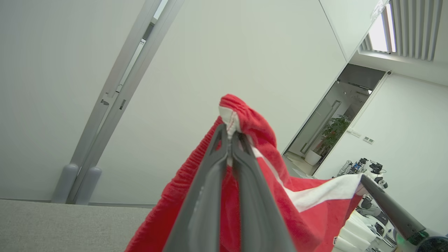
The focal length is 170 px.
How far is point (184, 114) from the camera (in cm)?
63.8
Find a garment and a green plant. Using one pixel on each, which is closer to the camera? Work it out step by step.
Garment: pixel (317, 202), depth ≈ 18.9 cm
Green plant: pixel (333, 130), depth ≈ 407.5 cm
Compare the depths: 18.9 < 407.5
Answer: garment
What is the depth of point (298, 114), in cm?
102.9
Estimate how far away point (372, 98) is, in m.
3.239
